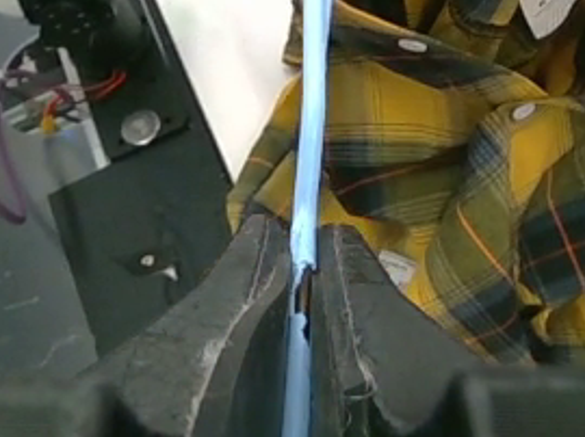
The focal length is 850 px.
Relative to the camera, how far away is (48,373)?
614mm

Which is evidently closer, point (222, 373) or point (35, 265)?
point (222, 373)

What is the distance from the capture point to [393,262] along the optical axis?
502 mm

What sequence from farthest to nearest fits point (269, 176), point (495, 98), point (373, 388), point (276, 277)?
point (269, 176), point (495, 98), point (276, 277), point (373, 388)

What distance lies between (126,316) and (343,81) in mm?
249

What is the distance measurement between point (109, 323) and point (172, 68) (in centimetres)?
20.5

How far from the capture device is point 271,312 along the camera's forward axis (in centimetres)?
10.2

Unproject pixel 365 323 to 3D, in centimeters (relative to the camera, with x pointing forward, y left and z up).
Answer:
(9.5, -0.8, -1.1)

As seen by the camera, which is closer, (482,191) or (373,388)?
(373,388)

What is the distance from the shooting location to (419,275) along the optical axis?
1.555 ft

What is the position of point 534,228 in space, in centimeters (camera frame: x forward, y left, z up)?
(46.6, -13.3, -0.5)

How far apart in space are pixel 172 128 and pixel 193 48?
75mm

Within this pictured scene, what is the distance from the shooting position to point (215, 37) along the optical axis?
26.89 inches

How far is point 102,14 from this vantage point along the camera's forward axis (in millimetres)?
583

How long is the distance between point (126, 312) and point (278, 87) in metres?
0.201

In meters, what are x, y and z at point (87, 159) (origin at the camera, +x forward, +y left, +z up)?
(0.665, 0.159, 0.047)

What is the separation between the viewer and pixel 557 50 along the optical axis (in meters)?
0.493

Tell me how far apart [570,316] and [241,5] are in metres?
0.363

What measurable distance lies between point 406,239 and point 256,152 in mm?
151

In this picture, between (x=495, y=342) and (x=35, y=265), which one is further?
(x=35, y=265)

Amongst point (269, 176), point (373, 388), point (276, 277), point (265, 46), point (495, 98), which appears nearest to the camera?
point (373, 388)

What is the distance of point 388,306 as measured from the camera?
0.331ft

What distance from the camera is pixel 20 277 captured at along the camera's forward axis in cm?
64.4
